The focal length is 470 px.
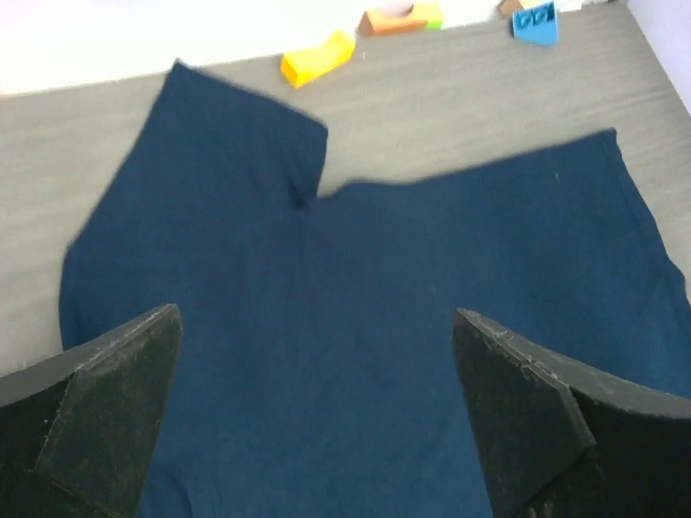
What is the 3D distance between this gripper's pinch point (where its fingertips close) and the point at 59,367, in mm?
75

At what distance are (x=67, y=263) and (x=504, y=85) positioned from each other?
19.84 inches

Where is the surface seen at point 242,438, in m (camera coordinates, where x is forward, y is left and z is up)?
(0.359, 0.081, -0.140)

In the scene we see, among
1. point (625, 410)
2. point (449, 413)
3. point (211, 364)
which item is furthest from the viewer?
point (449, 413)

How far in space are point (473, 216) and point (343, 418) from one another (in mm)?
241

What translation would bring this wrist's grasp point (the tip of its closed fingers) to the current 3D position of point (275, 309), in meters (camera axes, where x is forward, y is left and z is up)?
(0.247, 0.049, -0.024)

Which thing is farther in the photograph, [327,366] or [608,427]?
[327,366]

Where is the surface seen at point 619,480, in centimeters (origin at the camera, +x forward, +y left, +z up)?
(6.8, -3.9, -3.2)

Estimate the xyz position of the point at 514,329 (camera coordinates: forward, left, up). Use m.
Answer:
(0.464, -0.165, -0.069)

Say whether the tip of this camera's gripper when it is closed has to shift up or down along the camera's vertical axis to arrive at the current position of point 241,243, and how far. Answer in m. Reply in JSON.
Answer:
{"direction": "up", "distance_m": 0.032}

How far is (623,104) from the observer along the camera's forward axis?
2.032 ft

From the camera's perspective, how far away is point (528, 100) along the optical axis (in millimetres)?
567

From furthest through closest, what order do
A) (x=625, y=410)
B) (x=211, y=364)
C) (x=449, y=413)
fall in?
(x=449, y=413) → (x=211, y=364) → (x=625, y=410)

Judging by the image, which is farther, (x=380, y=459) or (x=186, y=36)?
(x=186, y=36)

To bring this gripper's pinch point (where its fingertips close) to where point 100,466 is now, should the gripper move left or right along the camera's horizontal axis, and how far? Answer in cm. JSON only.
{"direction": "left", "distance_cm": 4.0}

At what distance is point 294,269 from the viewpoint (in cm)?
40.6

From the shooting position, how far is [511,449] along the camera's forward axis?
10.5 centimetres

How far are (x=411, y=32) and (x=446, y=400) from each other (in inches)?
16.08

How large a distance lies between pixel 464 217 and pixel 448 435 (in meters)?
0.211

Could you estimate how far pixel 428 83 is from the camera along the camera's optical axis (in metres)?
0.527

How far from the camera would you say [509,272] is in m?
0.480

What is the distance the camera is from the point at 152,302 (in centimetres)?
36.8

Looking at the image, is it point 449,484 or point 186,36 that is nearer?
point 449,484

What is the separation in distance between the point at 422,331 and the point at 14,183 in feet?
1.198

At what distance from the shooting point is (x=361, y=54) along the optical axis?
51.0cm

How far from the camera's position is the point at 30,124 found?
1.246 ft

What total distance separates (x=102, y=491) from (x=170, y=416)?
27.7 centimetres
